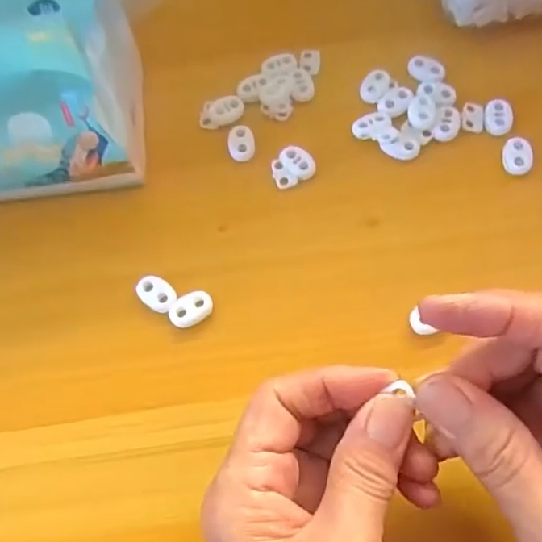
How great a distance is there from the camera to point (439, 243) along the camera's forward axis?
0.289m

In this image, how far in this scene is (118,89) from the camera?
0.287m

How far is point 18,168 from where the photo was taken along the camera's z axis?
28.4 cm

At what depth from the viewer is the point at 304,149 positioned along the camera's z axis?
1.016ft

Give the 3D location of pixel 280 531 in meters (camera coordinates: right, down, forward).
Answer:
(0.003, 0.086, 0.183)

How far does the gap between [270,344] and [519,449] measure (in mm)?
135

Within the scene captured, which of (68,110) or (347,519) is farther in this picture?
(68,110)

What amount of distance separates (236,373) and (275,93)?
161 millimetres

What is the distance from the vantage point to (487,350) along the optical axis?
19.2cm

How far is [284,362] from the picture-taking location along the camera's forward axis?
0.925 ft

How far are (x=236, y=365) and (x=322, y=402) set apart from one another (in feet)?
0.279

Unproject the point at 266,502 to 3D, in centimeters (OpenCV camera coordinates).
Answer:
(-0.1, 7.8, 18.6)

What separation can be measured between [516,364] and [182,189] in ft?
0.651

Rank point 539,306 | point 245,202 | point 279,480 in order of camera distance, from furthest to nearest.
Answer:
1. point 245,202
2. point 279,480
3. point 539,306

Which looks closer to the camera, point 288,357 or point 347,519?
point 347,519

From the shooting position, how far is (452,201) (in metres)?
0.300

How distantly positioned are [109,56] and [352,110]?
0.138m

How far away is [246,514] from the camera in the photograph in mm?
182

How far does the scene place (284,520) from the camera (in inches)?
7.32

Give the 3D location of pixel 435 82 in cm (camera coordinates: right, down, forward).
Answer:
(9.6, -11.0, 32.2)

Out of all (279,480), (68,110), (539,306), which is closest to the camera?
(539,306)

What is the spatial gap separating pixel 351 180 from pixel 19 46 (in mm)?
176

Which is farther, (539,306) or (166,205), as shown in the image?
(166,205)
